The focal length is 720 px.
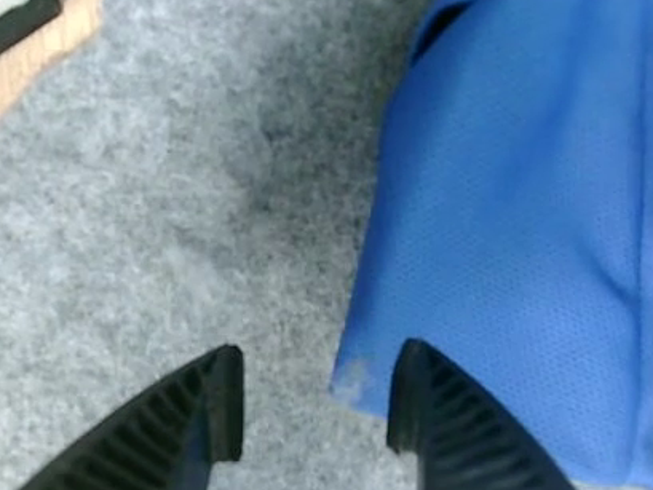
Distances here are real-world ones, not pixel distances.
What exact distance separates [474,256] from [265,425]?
5.8cm

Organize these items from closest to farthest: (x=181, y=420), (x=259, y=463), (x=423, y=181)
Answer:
1. (x=181, y=420)
2. (x=423, y=181)
3. (x=259, y=463)

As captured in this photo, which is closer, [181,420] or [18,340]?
[181,420]

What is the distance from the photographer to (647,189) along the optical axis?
16.6 cm

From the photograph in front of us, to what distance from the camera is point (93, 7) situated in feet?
0.469

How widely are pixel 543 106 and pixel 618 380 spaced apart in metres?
0.061

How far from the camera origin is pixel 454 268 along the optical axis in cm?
14.7

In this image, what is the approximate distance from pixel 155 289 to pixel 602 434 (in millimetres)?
100

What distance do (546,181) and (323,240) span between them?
0.158 ft

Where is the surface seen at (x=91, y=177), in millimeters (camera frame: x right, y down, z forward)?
(-48, -14, 147)

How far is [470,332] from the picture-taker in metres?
0.151

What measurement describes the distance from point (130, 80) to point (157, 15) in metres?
0.014

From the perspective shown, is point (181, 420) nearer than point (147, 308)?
Yes

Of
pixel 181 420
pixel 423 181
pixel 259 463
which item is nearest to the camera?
pixel 181 420

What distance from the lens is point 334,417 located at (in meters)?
0.162

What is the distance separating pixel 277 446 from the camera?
0.160 m

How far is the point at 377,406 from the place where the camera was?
0.149 metres

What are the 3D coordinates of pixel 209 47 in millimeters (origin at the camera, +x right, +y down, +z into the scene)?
(-24, -41, 147)

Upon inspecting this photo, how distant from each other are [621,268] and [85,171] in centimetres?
11.5

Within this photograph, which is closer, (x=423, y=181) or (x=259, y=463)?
(x=423, y=181)

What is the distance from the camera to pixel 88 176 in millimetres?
147

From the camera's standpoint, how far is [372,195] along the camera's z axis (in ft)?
0.515

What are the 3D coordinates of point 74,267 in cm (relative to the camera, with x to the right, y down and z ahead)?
(-5.2, 0.5, 14.9)
